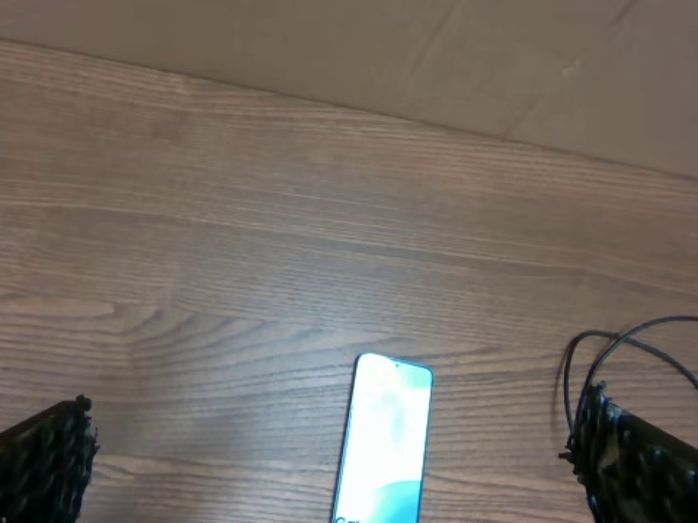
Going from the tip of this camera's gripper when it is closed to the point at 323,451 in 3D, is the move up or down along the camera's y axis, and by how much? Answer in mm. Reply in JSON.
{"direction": "down", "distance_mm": 132}

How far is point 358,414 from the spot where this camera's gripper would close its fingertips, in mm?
344

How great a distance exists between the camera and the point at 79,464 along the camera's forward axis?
0.08 metres

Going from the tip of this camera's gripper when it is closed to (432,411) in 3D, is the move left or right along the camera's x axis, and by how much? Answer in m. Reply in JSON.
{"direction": "right", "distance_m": 0.085}

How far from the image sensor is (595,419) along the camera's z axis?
91 millimetres

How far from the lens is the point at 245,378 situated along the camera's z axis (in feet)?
1.35

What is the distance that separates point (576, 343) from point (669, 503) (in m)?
0.49

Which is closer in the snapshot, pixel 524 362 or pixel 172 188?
pixel 172 188

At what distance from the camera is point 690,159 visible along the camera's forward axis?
616 millimetres

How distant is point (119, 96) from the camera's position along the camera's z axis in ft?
1.53

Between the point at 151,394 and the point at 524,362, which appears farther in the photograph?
the point at 524,362

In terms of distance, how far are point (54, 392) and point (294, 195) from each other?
278mm

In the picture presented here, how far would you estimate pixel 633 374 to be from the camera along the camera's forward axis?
528 millimetres

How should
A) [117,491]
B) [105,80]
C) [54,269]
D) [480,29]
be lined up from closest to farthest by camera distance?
[117,491] < [54,269] < [480,29] < [105,80]

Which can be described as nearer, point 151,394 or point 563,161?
point 151,394

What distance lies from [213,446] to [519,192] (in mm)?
431

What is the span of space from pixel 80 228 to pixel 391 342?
0.31m

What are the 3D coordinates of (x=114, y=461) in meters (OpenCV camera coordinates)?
(-0.188, 0.160, 0.364)

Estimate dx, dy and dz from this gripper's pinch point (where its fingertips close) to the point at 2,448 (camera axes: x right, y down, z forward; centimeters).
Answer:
(-4.4, -0.7, -3.0)

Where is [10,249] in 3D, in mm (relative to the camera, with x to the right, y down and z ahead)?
(-294, -11, 392)

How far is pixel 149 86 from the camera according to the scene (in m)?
0.48

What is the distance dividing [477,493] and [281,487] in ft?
0.60

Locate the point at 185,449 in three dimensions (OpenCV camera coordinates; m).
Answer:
(-0.135, 0.156, 0.382)

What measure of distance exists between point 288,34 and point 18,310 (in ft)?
1.12

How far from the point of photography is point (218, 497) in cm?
37.7

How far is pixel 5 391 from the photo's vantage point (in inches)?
14.07

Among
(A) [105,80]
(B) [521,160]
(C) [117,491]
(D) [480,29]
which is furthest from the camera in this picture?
(B) [521,160]
